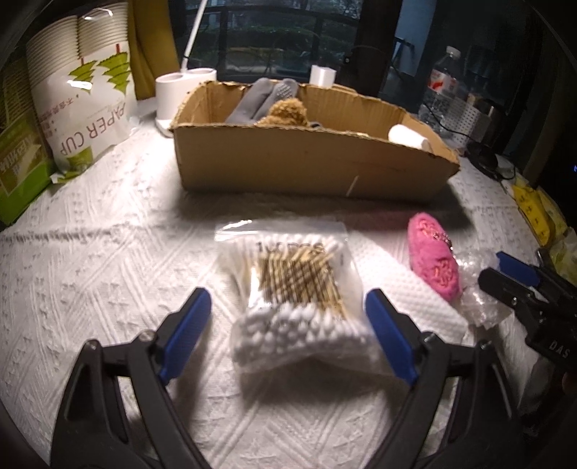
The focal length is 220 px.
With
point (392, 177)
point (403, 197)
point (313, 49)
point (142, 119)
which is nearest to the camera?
point (392, 177)

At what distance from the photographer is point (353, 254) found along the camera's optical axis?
0.157 meters

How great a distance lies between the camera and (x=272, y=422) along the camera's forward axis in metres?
0.083

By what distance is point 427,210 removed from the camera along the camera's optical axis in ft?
0.671

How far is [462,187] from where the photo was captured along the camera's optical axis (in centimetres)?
25.8

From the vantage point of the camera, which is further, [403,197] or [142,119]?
[142,119]

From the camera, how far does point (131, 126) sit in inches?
9.02

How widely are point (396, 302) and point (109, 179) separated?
0.286m

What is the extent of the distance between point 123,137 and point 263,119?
21.7 cm

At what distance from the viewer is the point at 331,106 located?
234mm

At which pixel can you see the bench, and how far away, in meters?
(108,252), 0.128 meters

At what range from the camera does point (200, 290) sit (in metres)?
0.107

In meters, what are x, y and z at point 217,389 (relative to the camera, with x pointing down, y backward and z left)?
(0.083, -0.091, 0.036)

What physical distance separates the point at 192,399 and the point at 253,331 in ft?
0.194

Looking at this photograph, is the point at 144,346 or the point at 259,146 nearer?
the point at 144,346

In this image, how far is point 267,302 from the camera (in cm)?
9.0

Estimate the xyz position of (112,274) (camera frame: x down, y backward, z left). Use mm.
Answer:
(29, -118, 123)

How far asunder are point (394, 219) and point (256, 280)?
0.148m
